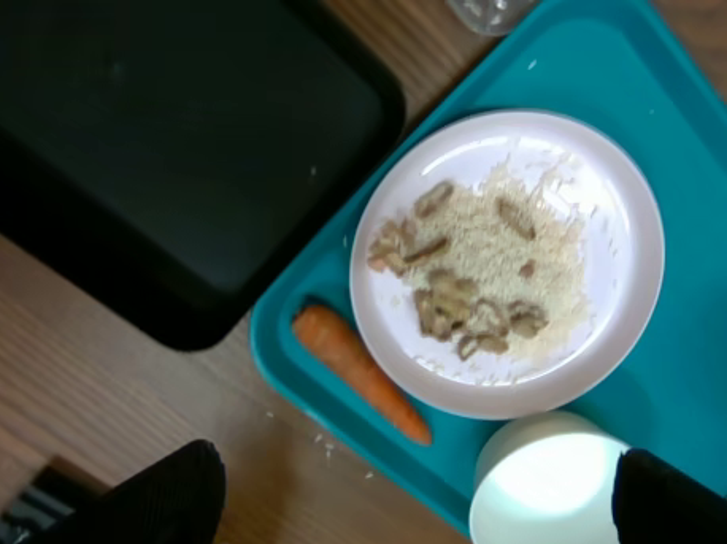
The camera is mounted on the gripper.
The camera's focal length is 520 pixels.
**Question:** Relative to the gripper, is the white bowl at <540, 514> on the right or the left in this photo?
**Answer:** right

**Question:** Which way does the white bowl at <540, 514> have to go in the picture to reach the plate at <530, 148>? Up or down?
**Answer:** up

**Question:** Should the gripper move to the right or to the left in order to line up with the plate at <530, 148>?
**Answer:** right

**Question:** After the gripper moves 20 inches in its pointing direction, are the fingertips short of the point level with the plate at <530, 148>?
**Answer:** No.

